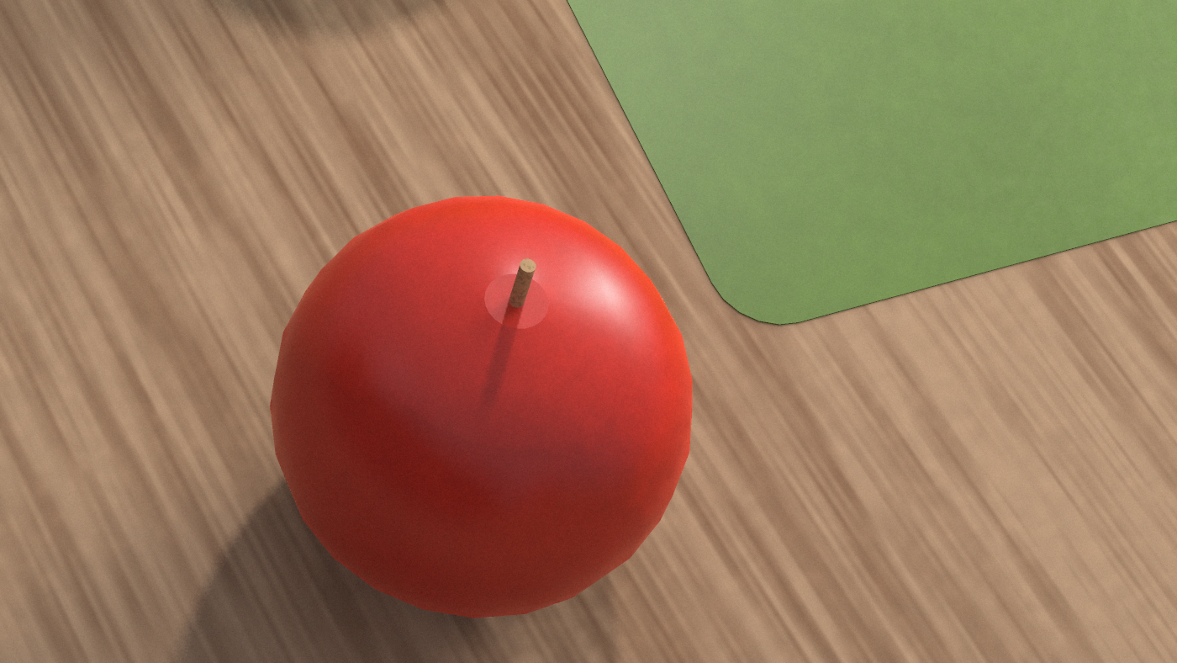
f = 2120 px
From the lens, the point at (430,79) is about 442 mm away.
In terms of distance to the camera, between the point at (542,391) and the point at (109,154) the larger belongs to the point at (109,154).
Between the point at (542,391) and the point at (677,447), the distance is 31 mm.
The point at (677,447) has a depth from the camera of 351 mm.
The camera is separated from the point at (596,461) by 335 mm.
From where the picture was taken, the point at (826,265) is about 437 mm away.
Measured from the camera, the point at (699,35) is 463 mm away.
